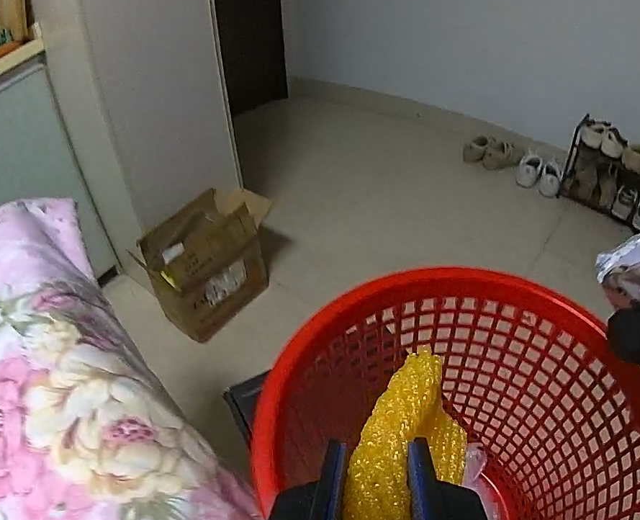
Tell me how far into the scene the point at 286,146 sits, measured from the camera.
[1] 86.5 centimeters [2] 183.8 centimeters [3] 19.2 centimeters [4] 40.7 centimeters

[2]

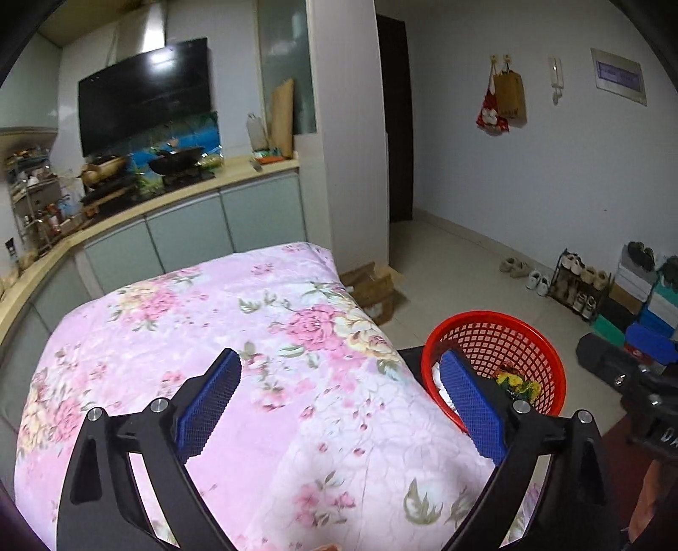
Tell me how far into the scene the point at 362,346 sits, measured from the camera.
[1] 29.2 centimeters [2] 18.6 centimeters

[1]

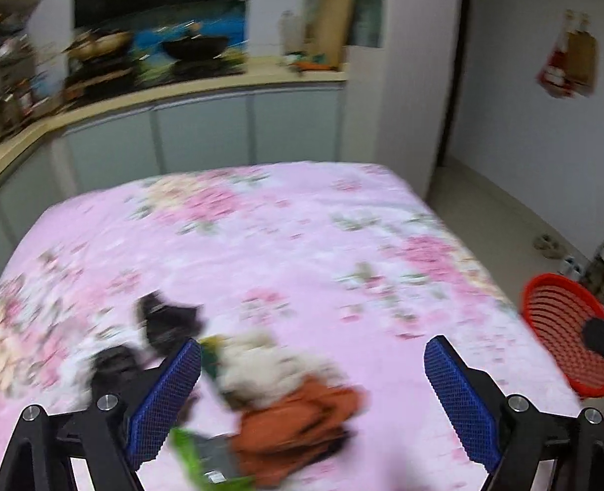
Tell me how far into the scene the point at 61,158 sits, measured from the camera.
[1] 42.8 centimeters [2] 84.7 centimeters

[2]

